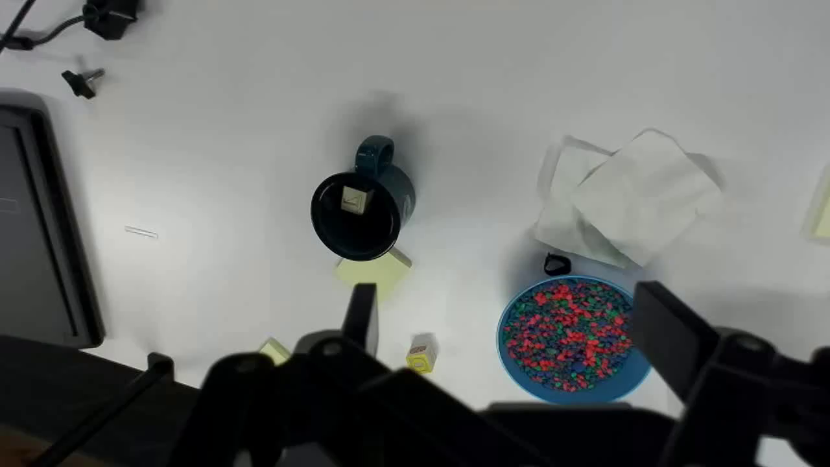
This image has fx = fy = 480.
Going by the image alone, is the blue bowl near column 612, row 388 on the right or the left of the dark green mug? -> Right.
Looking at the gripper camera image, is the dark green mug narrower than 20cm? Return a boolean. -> True
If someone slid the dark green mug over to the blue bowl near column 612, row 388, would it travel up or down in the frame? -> Down.
